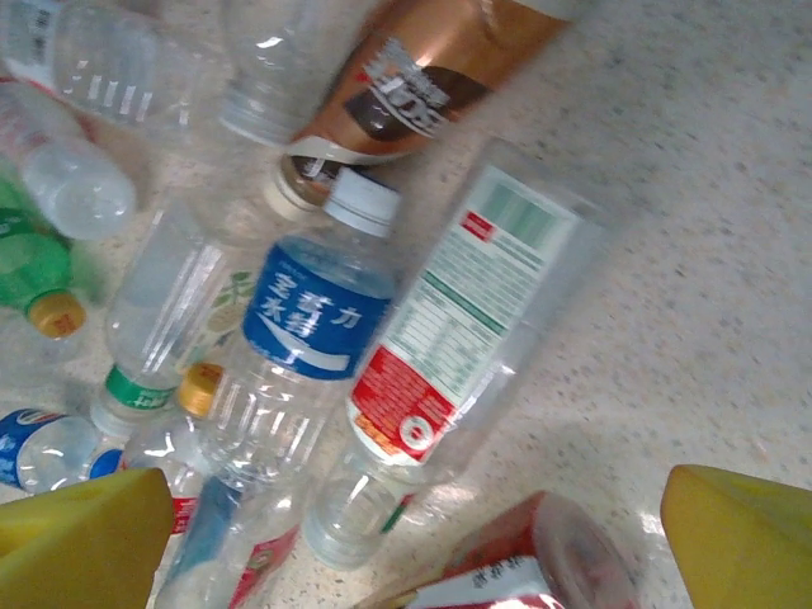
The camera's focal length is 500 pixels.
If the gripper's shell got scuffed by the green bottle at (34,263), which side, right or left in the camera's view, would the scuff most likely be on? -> Left
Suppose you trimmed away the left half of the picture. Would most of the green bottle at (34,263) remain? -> No
